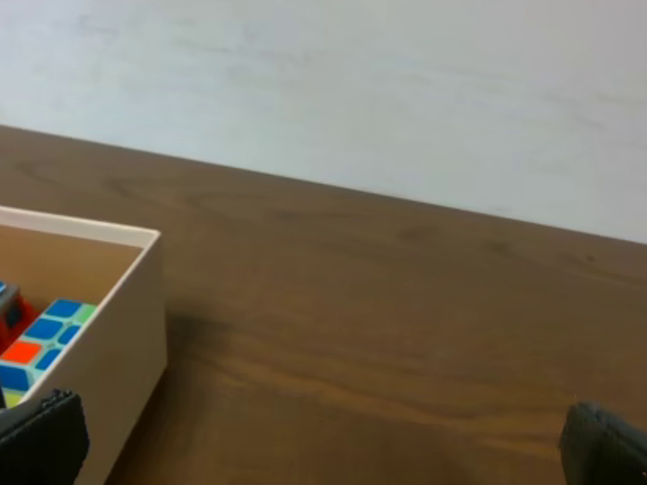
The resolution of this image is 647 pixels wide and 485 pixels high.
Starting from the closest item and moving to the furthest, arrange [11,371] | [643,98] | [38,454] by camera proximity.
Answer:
[38,454], [11,371], [643,98]

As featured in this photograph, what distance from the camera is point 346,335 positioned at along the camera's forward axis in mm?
386

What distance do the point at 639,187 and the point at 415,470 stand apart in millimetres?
439

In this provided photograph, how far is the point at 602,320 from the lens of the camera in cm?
44.2

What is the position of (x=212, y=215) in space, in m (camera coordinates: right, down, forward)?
(-0.114, -0.027, 0.525)

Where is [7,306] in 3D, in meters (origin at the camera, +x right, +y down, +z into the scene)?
(-0.174, 0.035, 0.276)

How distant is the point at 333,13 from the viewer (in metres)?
0.534

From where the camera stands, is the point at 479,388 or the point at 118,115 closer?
the point at 479,388

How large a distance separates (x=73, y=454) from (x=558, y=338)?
0.399 m

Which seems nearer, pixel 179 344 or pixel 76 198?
pixel 179 344

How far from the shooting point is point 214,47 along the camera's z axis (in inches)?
22.59

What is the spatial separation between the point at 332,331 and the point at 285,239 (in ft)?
0.462

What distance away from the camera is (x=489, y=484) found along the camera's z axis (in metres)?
0.287

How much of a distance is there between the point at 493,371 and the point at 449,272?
0.431ft

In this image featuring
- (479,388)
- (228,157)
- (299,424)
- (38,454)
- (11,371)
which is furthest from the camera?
(228,157)

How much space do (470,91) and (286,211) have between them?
0.233 meters

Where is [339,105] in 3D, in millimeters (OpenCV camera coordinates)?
(19, -154, 576)

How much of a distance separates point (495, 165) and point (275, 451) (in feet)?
1.360

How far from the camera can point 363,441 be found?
0.302m

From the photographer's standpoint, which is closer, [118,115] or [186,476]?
[186,476]

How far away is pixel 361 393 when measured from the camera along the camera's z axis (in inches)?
13.22

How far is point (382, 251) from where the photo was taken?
501mm

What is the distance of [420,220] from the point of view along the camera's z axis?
570 mm
